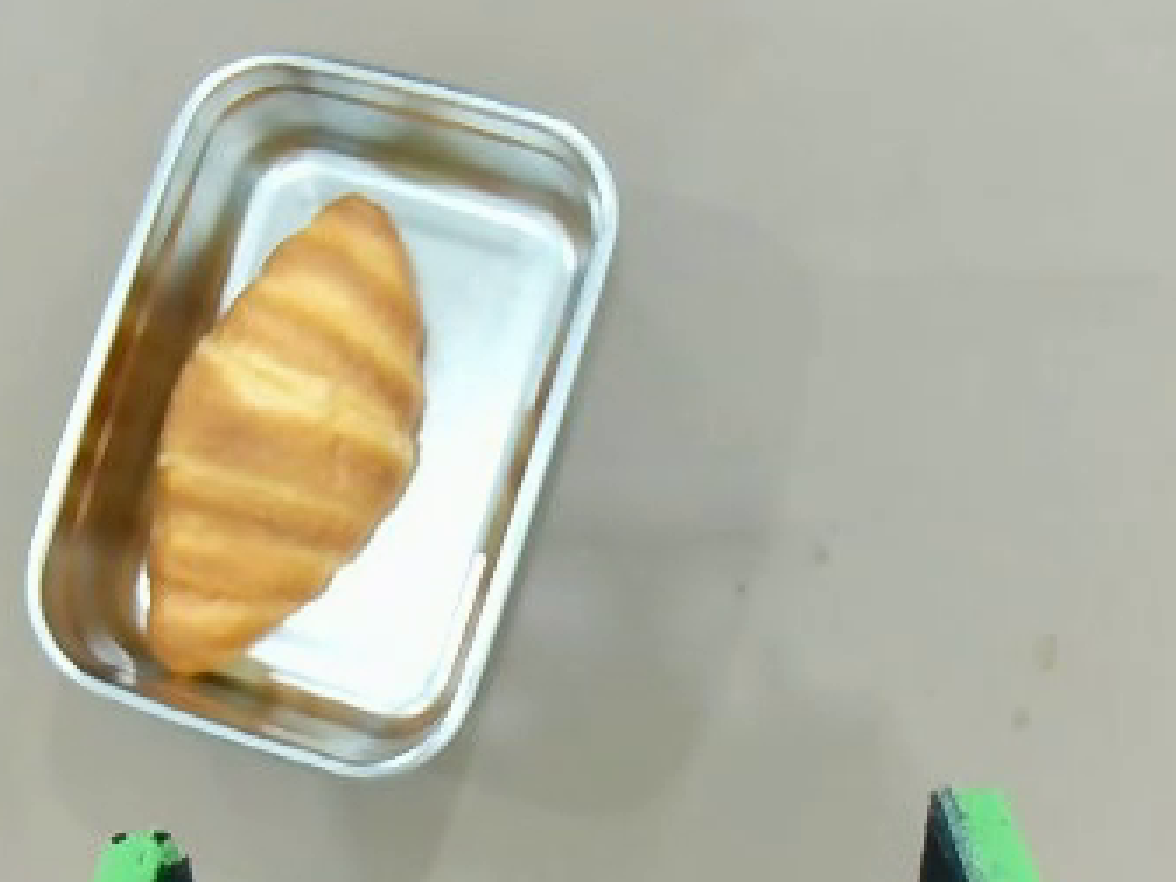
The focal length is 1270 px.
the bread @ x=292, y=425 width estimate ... 7.0 cm
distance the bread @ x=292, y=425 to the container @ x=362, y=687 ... 8.8 cm
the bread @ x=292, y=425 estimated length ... 11.9 cm
